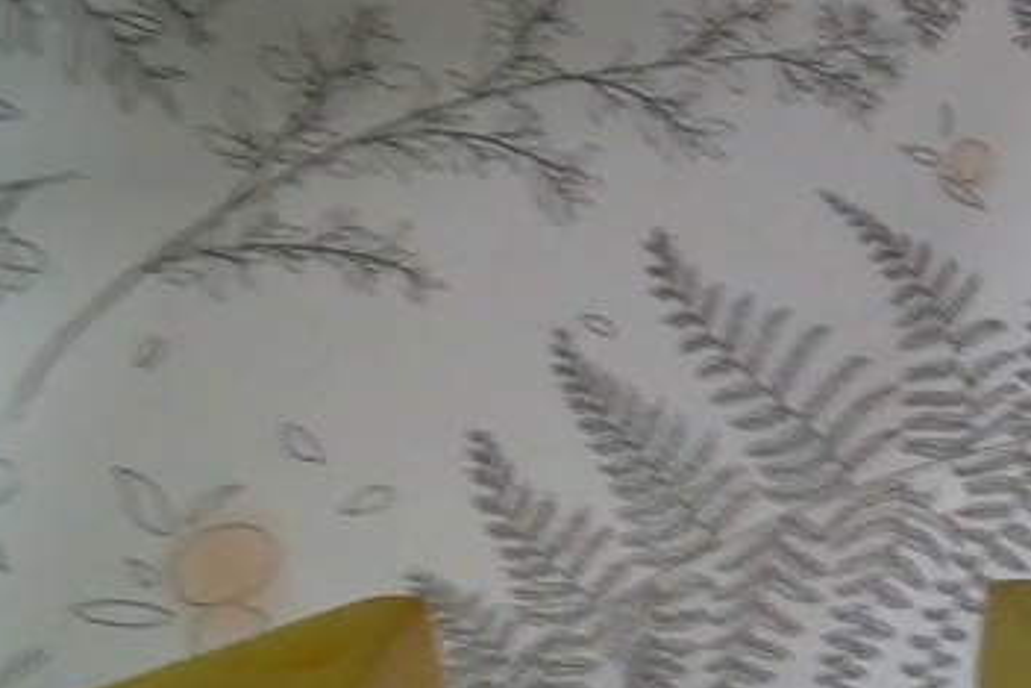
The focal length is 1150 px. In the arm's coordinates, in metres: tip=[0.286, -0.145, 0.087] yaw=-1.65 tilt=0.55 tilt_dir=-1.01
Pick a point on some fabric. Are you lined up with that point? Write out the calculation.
Fabric: at (650, 130)
Spot straight below the gripper: (473, 417)
Offset right in the image: about 0.026 m
Offset up in the image: about 0.038 m
Image right, in the arm's axes = (cos(yaw), sin(yaw)) = (cos(-1.65), sin(-1.65)) = (-0.079, -0.997)
Image up, in the arm's axes = (-sin(yaw), cos(yaw)) = (0.997, -0.079)
Move = offset right * image right + offset up * image up = 0.026 * (-0.079, -0.997) + 0.038 * (0.997, -0.079) = (0.036, -0.029) m
Target = tip + move = (0.286, -0.145) + (0.036, -0.029) = (0.322, -0.174) m
Distance to move = sqrt(0.036^2 + (-0.029)^2) = 0.046 m
Lined up (within 0.02 m)? 0.046 >= 0.02, so no
